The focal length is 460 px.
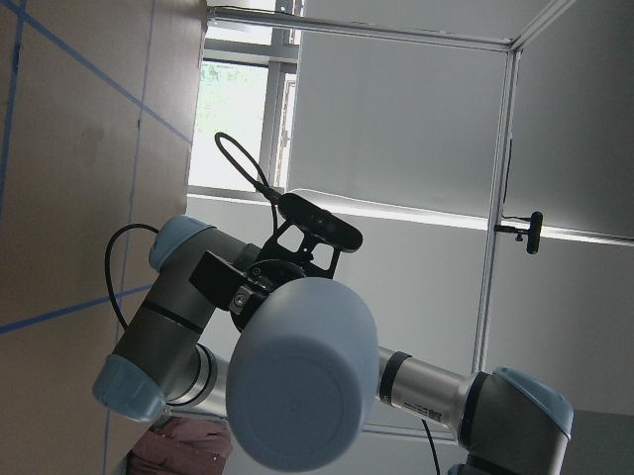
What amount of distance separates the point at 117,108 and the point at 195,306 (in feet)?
1.73

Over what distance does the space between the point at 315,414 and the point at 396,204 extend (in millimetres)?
2300

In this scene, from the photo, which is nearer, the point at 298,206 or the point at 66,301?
the point at 298,206

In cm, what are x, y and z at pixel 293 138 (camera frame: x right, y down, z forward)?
(-12.5, -54.5, 246.7)

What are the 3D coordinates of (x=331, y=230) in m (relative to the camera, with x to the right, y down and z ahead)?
(0.014, -0.009, 0.443)

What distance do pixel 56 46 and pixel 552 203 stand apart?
8.319 feet

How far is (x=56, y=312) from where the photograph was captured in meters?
0.72

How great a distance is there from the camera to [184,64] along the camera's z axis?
1.20 metres

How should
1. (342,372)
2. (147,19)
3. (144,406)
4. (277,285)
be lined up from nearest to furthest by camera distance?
(342,372), (277,285), (144,406), (147,19)

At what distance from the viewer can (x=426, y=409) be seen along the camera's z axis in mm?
574

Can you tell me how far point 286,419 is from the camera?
9.94 inches

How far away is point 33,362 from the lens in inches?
26.48

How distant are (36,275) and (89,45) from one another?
370 millimetres

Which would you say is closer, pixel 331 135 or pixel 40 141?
pixel 40 141

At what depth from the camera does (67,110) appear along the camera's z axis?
68.7 cm

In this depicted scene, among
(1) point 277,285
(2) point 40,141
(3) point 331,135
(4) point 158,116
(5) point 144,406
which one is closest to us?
(1) point 277,285

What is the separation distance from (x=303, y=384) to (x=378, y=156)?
2.31 m

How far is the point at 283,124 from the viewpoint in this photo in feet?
9.27

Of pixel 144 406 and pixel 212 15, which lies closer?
pixel 144 406

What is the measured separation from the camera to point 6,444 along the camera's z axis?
0.63 m

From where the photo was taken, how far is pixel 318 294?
11.32 inches

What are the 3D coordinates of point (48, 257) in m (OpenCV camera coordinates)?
(-0.400, 0.027, 0.682)

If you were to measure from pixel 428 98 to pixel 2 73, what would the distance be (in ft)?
7.27
